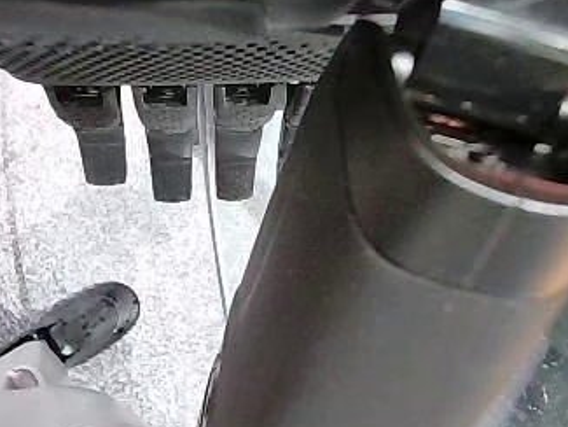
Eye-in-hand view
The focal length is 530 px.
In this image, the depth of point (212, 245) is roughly 64 cm.
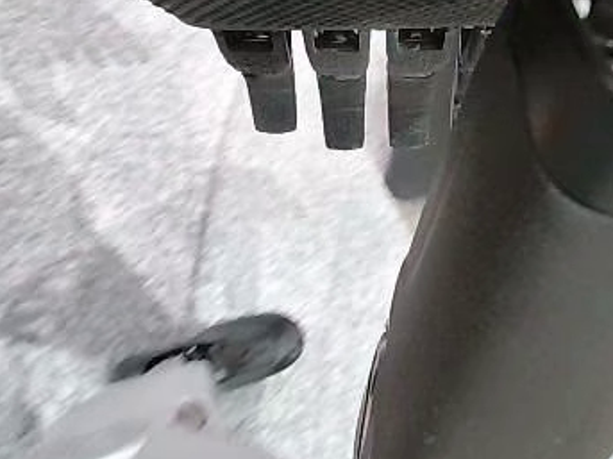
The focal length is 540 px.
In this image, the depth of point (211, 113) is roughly 64 cm.
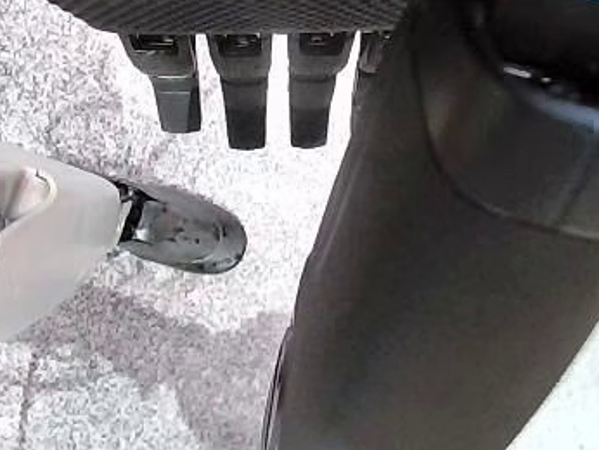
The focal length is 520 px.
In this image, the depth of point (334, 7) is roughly 8 cm.
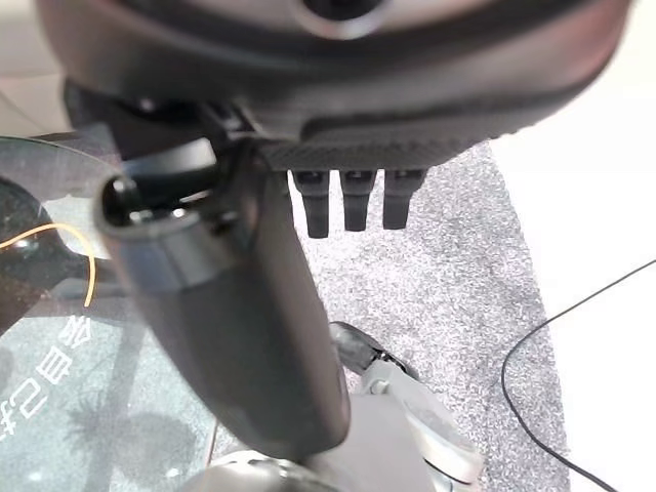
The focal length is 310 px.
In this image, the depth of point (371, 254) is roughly 60 cm.
